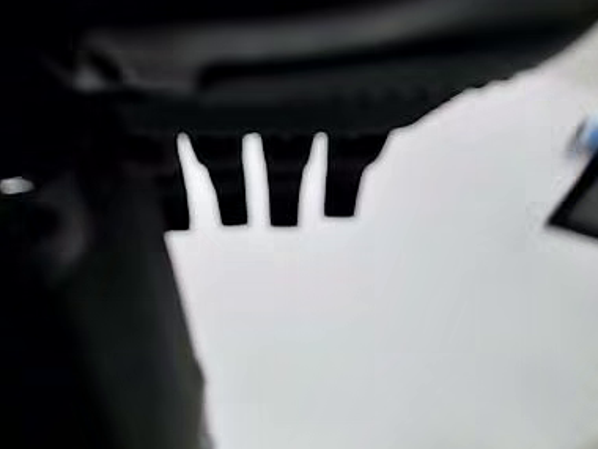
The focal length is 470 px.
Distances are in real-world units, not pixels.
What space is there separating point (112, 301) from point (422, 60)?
2.09 inches

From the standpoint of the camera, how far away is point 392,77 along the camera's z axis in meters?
0.067

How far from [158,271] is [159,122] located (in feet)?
0.076

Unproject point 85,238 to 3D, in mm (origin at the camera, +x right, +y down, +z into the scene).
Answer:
(-28, 2, 61)

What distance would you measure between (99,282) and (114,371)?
1.4 centimetres

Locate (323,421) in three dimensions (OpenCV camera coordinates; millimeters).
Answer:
(41, 337, 802)

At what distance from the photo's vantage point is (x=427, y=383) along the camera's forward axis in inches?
33.97

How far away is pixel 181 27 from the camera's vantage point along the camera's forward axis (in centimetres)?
5.4

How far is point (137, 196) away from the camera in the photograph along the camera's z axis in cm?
6.9

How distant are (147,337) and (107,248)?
0.68 inches

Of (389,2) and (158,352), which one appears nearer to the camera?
(389,2)

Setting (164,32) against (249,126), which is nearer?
(164,32)

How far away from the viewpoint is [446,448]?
79.1 centimetres

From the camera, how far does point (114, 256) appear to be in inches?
2.56

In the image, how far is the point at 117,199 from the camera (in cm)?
6.5

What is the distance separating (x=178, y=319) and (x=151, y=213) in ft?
0.068

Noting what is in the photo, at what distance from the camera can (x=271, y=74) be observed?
0.062 metres

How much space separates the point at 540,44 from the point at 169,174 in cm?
6.7

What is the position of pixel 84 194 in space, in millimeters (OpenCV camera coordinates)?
(-28, -4, 60)

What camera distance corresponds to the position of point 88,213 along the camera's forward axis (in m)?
0.061

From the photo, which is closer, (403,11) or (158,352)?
(403,11)
